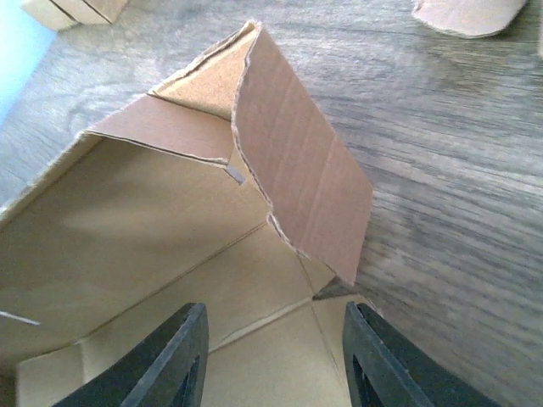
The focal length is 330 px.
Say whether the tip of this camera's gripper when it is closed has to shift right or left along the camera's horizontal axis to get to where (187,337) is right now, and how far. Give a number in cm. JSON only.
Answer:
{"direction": "left", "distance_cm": 2.0}

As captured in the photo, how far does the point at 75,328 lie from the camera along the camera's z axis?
22.3 centimetres

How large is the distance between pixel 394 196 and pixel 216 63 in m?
0.10

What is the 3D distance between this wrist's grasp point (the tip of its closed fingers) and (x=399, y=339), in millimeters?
36

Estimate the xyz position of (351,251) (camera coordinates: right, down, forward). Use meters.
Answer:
(0.035, 0.021, 0.143)

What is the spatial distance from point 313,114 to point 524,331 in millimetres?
109

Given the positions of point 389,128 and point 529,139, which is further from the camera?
point 389,128

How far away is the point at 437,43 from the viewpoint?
0.18m

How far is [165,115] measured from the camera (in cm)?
11.9

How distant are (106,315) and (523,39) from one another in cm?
28.5

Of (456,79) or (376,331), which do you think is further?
(456,79)

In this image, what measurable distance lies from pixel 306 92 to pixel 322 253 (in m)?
0.06

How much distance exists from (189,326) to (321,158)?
7.3 cm

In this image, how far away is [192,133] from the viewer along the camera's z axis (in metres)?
0.11

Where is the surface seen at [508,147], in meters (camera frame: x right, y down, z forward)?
(0.103, -0.024, 0.142)

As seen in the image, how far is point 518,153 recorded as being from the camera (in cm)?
13.9

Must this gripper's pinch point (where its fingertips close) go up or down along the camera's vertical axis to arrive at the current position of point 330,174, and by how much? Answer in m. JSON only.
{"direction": "up", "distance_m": 0.046}

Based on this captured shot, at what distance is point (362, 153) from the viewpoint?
17.7 centimetres

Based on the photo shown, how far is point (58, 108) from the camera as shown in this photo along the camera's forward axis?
1.367 feet

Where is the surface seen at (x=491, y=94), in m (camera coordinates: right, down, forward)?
(0.104, -0.051, 0.153)

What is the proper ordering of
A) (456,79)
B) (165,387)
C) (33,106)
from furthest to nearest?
(33,106) → (456,79) → (165,387)

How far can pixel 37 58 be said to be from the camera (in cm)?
53.2

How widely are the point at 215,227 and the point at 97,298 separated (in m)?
0.09

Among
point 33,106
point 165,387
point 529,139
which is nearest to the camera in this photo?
point 165,387

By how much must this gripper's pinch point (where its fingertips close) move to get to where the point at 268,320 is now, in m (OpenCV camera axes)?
(-0.002, 0.027, 0.076)

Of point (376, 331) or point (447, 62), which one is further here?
point (447, 62)

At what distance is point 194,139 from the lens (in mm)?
111
